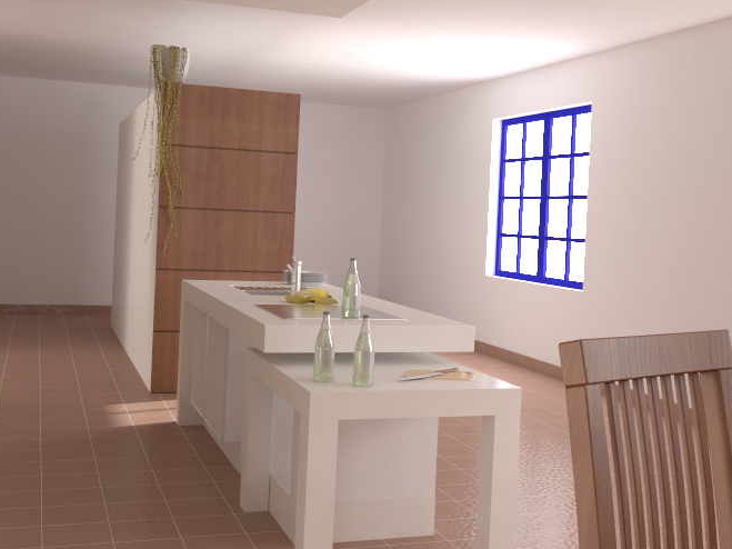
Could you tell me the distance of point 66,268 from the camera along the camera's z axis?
10737 mm

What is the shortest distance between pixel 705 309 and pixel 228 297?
10.1 ft

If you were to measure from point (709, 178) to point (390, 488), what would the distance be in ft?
10.9

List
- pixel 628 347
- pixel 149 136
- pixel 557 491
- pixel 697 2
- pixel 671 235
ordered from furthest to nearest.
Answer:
pixel 149 136
pixel 671 235
pixel 697 2
pixel 557 491
pixel 628 347

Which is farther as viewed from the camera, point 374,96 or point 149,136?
point 374,96

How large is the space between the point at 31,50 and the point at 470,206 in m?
4.17

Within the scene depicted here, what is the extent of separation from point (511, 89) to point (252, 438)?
5409 mm

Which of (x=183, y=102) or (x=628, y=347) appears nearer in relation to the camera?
(x=628, y=347)

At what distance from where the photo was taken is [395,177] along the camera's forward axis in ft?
37.2

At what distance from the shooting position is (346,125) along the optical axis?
11.6 m

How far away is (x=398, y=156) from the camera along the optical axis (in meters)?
11.3

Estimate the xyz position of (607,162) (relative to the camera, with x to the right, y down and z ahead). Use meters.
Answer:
(1.75, -0.81, 7.08)

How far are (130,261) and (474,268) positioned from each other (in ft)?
10.3

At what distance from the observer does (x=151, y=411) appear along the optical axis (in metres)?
5.86

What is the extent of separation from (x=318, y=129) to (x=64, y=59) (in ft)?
10.9

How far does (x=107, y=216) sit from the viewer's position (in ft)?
35.5

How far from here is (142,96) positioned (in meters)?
10.9

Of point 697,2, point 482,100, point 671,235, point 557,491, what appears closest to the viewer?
point 557,491

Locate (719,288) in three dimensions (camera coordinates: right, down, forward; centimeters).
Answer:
(213, 8, 588)

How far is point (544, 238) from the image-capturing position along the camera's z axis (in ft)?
26.7

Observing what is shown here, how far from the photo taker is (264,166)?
21.5 feet

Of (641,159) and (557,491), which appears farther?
(641,159)

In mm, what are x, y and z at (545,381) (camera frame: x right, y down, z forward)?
(1377, 819, 7534)
